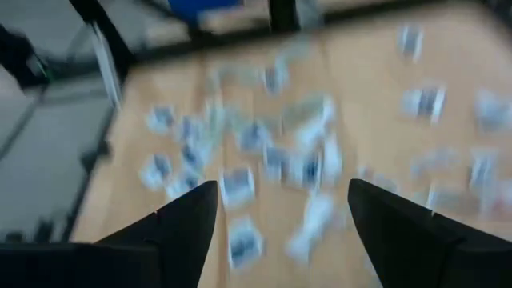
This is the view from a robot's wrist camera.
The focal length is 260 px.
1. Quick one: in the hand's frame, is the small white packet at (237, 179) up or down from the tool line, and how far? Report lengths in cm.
12.0cm down
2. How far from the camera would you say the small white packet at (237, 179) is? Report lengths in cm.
approximately 37.3cm
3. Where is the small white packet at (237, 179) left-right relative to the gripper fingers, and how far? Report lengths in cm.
3.9cm to the left
